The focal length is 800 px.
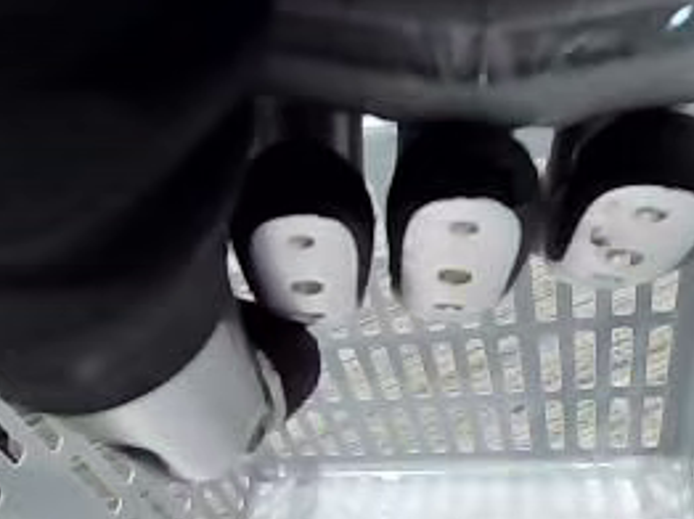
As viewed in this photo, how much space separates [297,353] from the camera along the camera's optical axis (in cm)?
11.4

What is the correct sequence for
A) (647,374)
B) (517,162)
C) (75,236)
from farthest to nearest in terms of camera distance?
1. (647,374)
2. (517,162)
3. (75,236)

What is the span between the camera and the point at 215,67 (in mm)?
63

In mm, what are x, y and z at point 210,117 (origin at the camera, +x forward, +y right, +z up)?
(65, -11, 11)

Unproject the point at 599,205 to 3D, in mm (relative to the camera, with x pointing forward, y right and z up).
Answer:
(89, 27, 6)

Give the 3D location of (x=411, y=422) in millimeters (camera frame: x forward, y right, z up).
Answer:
(367, 30, -76)

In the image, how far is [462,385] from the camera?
0.344m

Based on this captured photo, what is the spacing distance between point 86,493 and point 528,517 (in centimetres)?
19.6

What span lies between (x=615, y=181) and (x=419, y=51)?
0.027 meters

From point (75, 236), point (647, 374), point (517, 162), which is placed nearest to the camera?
point (75, 236)

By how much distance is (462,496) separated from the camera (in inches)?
14.68

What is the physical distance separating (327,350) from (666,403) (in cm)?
14.1

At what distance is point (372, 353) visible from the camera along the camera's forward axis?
0.333 metres

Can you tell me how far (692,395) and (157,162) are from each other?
30.5cm

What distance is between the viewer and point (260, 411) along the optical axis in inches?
4.23

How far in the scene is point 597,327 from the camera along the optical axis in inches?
12.16

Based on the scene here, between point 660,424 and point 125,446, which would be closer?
point 125,446

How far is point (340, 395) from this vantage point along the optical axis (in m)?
0.358

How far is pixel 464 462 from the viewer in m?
0.383

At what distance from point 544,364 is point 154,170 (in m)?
0.288

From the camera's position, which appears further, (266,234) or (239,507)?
(239,507)

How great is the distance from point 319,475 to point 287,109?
0.333 metres
